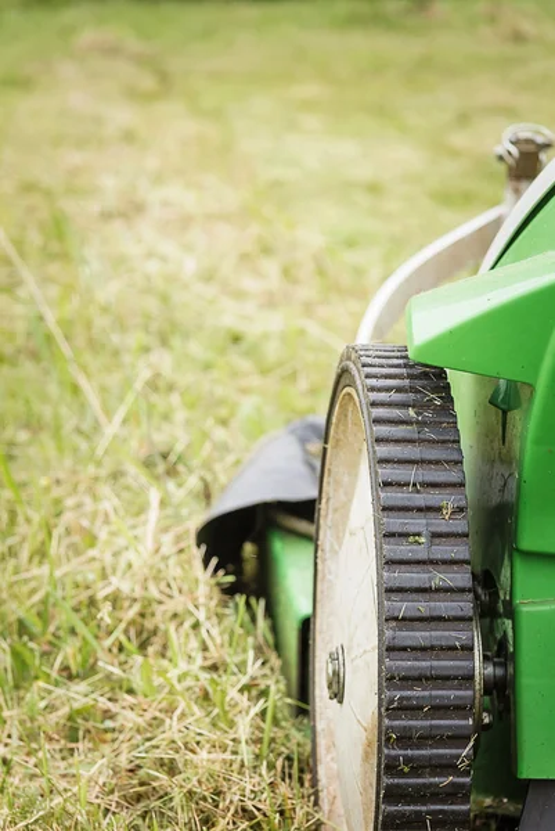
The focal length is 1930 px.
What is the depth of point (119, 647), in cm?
76.8
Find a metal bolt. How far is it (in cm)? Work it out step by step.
Pixel: (335, 675)
Opposite edges: (337, 647), (337, 701)
Size in pixels = 701 - 647 = 54 px
True size ~ 1.7 cm
Depth = focal length * true size / size in pixels = 1930 * 1.7 / 54 = 60.8 cm
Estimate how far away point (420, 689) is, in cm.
54.5
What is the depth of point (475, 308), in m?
0.544
